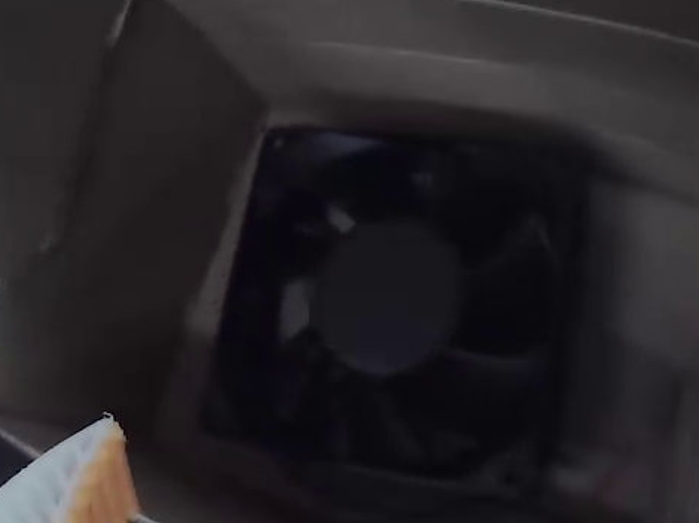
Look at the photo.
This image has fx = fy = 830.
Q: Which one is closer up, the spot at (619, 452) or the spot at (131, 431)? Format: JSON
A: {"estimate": "spot at (619, 452)"}
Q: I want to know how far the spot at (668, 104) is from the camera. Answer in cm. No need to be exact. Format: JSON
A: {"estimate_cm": 19}
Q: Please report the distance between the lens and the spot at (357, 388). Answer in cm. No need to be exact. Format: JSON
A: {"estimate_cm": 23}
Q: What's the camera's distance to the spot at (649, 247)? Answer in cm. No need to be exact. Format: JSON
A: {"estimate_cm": 23}
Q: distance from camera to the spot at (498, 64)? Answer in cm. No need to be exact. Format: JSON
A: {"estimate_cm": 20}
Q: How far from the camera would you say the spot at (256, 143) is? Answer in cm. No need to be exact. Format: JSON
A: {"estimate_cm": 28}
